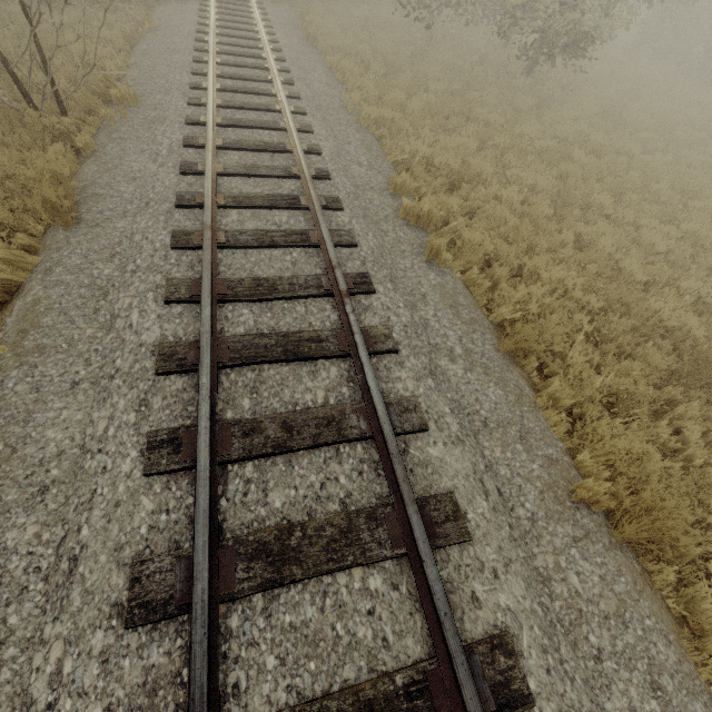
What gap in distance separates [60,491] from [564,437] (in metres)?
4.99

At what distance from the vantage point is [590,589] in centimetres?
298

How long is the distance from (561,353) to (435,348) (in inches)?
87.2

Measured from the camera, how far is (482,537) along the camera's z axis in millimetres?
2947

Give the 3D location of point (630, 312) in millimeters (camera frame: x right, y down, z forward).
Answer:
(4333, -694, 5625)

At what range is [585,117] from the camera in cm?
1228

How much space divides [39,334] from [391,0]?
30244 millimetres

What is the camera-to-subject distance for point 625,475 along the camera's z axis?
3.86 meters

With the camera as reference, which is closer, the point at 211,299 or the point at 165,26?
the point at 211,299

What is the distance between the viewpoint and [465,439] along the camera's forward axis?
3572 mm

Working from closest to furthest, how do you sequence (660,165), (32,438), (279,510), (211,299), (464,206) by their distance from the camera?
(279,510)
(32,438)
(211,299)
(464,206)
(660,165)

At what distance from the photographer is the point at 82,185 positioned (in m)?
5.50

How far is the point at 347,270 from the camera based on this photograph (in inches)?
191

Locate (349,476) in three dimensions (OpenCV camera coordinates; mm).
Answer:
(-53, 1052, 3104)

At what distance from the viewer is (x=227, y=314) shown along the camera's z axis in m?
4.05

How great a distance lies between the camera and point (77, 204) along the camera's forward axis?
17.0 ft

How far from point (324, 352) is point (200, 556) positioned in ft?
7.00

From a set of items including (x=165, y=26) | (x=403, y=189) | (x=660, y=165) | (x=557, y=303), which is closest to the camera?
(x=557, y=303)

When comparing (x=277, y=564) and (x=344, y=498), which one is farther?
(x=344, y=498)

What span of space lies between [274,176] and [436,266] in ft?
10.5

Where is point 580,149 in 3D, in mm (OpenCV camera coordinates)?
(6528, -6010, 10367)

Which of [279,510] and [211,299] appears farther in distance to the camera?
[211,299]

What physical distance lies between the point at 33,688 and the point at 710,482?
19.9 ft
